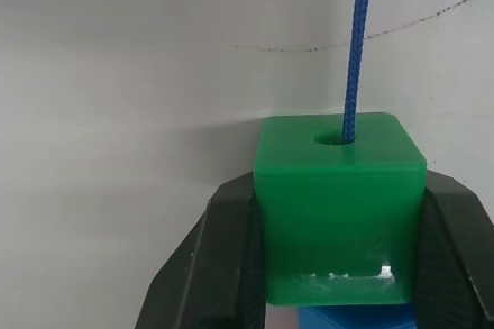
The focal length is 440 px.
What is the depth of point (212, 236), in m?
0.07
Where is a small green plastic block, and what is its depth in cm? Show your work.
Position in the image: (340, 203)
Opposite edges: (262, 212), (420, 207)
Apparent span = sqrt((420 - 262)^2 + (212 - 207)^2) = 158 px
True span ≈ 2.7 cm
Depth = focal length * true span / apparent span = 440 * 2.7 / 158 = 7.5 cm
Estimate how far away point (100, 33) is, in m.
0.09
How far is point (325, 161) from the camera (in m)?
0.08
